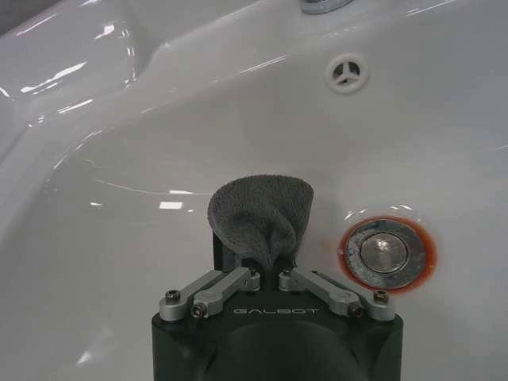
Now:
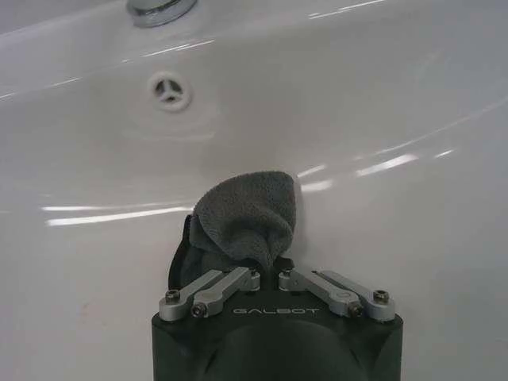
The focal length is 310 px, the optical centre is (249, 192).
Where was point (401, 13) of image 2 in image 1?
out of view
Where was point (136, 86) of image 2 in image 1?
[310, 72]
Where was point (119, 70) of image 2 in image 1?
[295, 57]
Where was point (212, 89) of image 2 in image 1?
[390, 68]
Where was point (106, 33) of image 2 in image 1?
[276, 24]
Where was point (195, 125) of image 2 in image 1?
[365, 107]
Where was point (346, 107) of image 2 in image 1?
out of view
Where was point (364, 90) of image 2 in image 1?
out of view
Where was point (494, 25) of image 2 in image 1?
out of view
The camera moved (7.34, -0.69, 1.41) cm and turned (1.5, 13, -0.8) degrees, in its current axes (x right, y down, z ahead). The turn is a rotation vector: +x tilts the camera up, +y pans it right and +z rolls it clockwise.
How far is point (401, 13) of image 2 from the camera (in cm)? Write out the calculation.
Match in image 1: out of view, so can't triangulate
Estimated depth ≈ 18.1 cm
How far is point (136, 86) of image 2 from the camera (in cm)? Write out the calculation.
Match in image 1: (310, 72)
Lens distortion: small
Corrected for the turn = (310, 72) rotated by (-1.5, -13, 0.8) degrees = (240, 84)
Shift in x = 240 − 136 = 104 px
Pixels from centre = 240 − 249 = -9 px
Depth = (focal length × move right − pixels from centre × move ahead) / shift = (310 × 7.34 − (-9) × 1.41) / 104 = (2275.4 − (-12.69)) / 104 = 2288.09 / 104 = 22.0 cm
